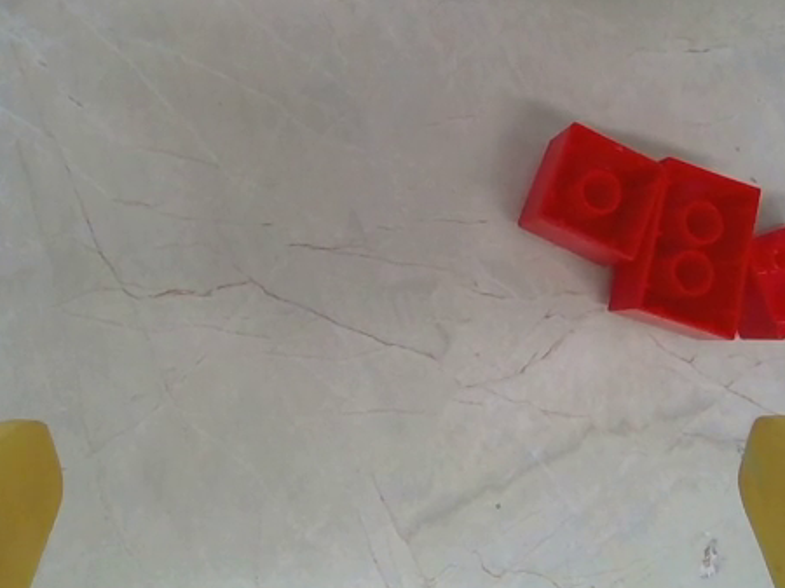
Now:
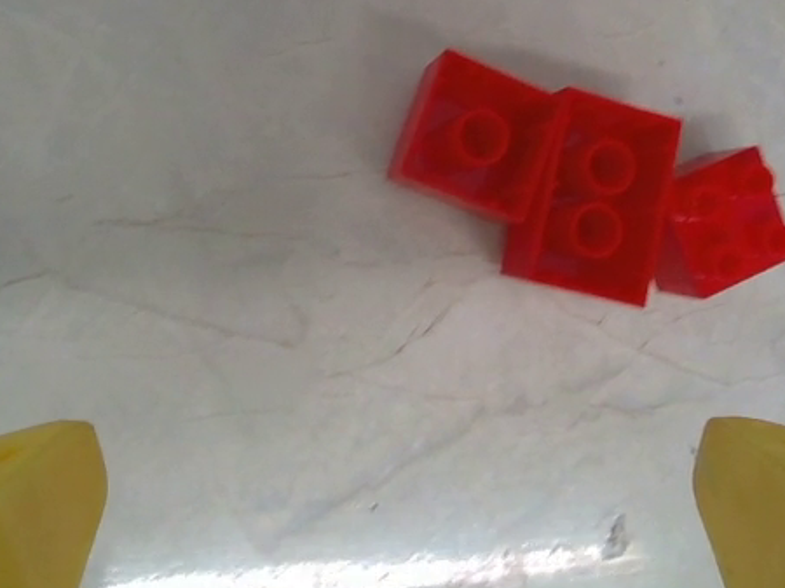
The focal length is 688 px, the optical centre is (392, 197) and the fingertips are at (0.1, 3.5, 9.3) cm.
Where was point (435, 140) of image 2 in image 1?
[563, 192]
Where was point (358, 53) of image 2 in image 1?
[496, 127]
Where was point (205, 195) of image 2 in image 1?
[373, 230]
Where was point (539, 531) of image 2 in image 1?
[641, 545]
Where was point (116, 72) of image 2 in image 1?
[312, 131]
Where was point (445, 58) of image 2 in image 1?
[573, 129]
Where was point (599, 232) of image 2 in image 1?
[694, 275]
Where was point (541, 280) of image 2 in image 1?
[648, 309]
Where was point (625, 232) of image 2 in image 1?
[716, 276]
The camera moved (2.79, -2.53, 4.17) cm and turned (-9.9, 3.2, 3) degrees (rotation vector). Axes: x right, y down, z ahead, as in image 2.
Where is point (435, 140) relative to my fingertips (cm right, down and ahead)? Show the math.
Match in image 1: (563, 192)
Lens distortion: small
Corrected for the turn = (563, 192) rotated by (9.9, -3.2, -3) degrees = (522, 65)
Disparity in x = 522 − 435 = 87 px
Pixels from centre = 522 − 392 = 130 px
Depth = (focal length × move right − pixels from centre × move ahead) ÷ disparity = (688 × 2.79 − 130 × 4.17) ÷ 87 = (1919.52 − 542.1) ÷ 87 = 1377.42 ÷ 87 = 15.8 cm
Right of the camera = (x − centre x) × depth ÷ focal length = (435 − 392) × 15.8 ÷ 688 = 1.0 cm
Down from the camera = (y − centre y) × depth ÷ focal length = (140 − 197) × 15.8 ÷ 688 = -1.3 cm
From the fingertips = (right, down, depth) − fingertips = (1.0, -1.3, 15.8) − (0.1, 3.5, 9.3) = (0.9, -4.8, 6.5) cm
Between the fingers? no
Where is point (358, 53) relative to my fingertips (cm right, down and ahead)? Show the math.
Match in image 1: (496, 127)
Lens distortion: small
Corrected for the turn = (496, 127) rotated by (9.9, -3.2, -3) degrees = (453, 0)
Disparity in x = 453 − 358 = 95 px
Pixels from centre = 453 − 392 = 61 px
Depth = (focal length × move right − pixels from centre × move ahead) ÷ disparity = (688 × 2.79 − 61 × 4.17) ÷ 95 = (1919.52 − 254.37) ÷ 95 = 1665.15 ÷ 95 = 17.5 cm
Right of the camera = (x − centre x) × depth ÷ focal length = (358 − 392) × 17.5 ÷ 688 = -0.9 cm
Down from the camera = (y − centre y) × depth ÷ focal length = (53 − 197) × 17.5 ÷ 688 = -3.7 cm
From the fingertips = (right, down, depth) − fingertips = (-0.9, -3.7, 17.5) − (0.1, 3.5, 9.3) = (-1.0, -7.2, 8.2) cm
Between the fingers? no
